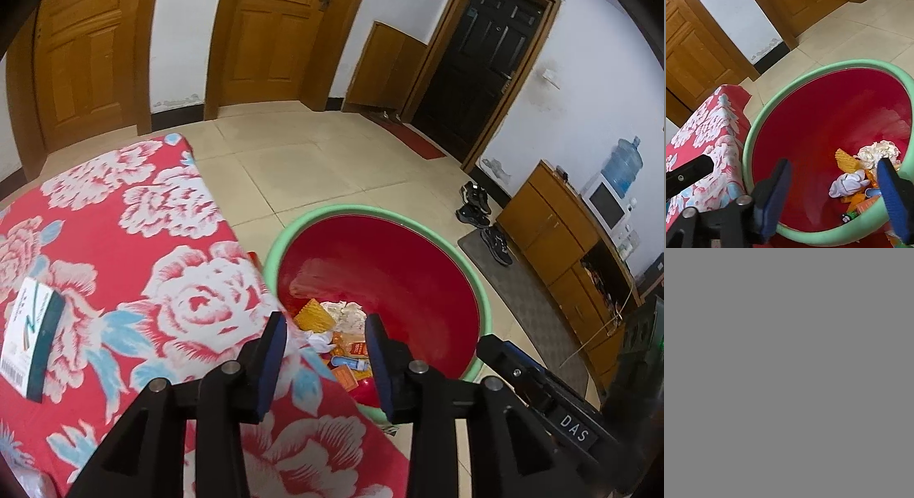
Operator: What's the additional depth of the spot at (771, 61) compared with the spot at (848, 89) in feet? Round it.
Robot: 5
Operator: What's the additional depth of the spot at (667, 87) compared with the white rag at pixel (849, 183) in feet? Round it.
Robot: 5
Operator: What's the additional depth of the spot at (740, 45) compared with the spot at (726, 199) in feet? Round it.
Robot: 5
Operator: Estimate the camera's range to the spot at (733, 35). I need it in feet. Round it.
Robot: 5
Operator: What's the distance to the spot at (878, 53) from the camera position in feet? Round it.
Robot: 3
